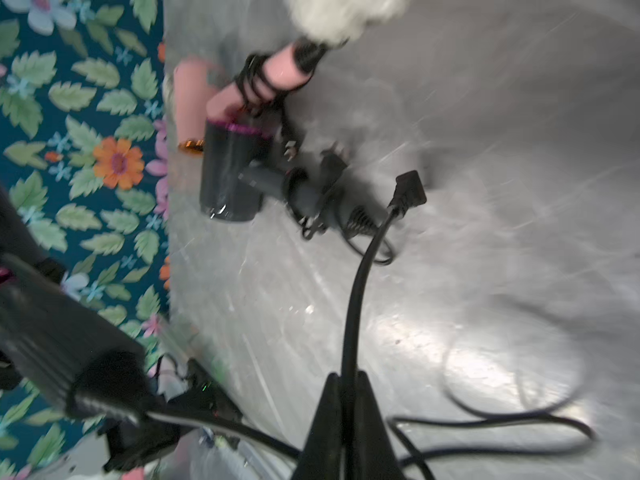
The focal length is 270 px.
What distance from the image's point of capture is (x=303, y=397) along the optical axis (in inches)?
14.02

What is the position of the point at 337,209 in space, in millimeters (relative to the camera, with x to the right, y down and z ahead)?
(17, -26, 241)

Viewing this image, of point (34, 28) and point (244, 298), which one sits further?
point (34, 28)

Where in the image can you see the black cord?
(353, 299)

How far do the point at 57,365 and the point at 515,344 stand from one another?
257mm

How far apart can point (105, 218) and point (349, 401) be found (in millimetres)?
757

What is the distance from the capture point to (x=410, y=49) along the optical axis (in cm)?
21.9

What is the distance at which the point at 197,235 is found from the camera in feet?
1.812

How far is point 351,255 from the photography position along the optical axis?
0.918 feet

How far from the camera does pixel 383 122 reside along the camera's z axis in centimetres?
24.2

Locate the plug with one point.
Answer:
(409, 192)

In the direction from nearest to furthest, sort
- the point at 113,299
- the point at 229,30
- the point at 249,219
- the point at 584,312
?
the point at 584,312 → the point at 249,219 → the point at 229,30 → the point at 113,299

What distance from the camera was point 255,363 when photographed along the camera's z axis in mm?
435

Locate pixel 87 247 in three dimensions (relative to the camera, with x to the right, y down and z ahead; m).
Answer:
(-0.513, 0.013, 0.640)

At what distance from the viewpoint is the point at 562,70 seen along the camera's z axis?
0.152 metres

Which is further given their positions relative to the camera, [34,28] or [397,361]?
[34,28]

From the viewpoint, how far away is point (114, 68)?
60.1cm

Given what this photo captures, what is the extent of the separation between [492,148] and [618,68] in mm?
70

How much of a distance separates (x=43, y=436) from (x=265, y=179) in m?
0.805
